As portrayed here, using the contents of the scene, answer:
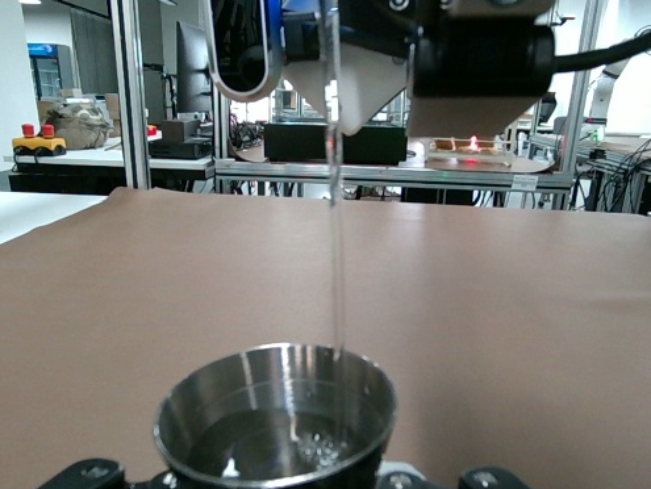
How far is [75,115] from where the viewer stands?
1.94 meters

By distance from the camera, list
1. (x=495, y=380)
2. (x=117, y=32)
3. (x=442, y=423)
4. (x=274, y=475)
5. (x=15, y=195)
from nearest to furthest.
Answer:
(x=274, y=475) < (x=442, y=423) < (x=495, y=380) < (x=117, y=32) < (x=15, y=195)

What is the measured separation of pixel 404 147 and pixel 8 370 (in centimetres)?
146.8

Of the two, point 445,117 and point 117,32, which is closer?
point 445,117

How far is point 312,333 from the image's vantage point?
49.4 cm

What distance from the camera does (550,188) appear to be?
1.66 metres

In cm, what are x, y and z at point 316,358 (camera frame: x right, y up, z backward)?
(-0.3, -3.9, -17.2)

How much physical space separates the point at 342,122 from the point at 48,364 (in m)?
0.33

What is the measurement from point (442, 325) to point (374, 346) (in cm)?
9.0

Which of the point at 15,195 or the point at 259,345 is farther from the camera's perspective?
the point at 15,195

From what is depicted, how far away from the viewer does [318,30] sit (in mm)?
208

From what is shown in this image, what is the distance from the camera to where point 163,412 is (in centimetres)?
14.5

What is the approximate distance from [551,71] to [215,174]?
5.317 ft

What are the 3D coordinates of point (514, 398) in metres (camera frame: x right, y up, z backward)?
(0.148, -0.121, -0.388)

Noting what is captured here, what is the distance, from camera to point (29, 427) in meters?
0.34

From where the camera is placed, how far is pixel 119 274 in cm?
63.6

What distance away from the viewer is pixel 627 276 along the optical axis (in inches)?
26.72

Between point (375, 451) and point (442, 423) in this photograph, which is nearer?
point (375, 451)

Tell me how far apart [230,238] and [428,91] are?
66.0 centimetres

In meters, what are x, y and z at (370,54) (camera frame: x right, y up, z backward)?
(0.021, 0.088, -0.241)

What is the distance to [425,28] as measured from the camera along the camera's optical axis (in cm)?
16.1

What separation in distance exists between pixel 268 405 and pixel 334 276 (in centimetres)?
47.7

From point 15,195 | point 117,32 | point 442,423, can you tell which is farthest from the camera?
point 15,195
